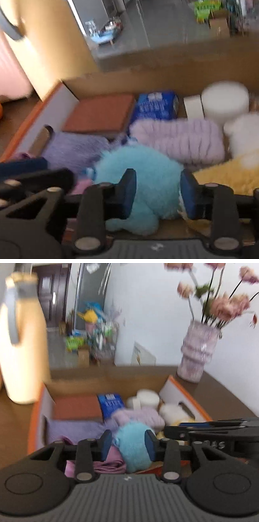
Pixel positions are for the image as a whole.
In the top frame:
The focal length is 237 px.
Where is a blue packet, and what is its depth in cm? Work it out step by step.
Position in the image: (156, 105)
Edge pixels: (134, 108), (177, 104)
Apparent span = sqrt((177 - 134)**2 + (108 - 104)**2) = 43 px
Real span ~ 5.9 cm
Depth = focal length * real span / apparent span = 237 * 5.9 / 43 = 32.5 cm
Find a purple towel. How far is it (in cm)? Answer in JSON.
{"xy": [75, 150], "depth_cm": 26.1}
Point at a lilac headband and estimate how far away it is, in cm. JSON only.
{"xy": [177, 140], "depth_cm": 22.8}
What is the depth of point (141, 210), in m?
0.189
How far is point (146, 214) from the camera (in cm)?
18.9
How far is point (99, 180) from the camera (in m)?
0.204
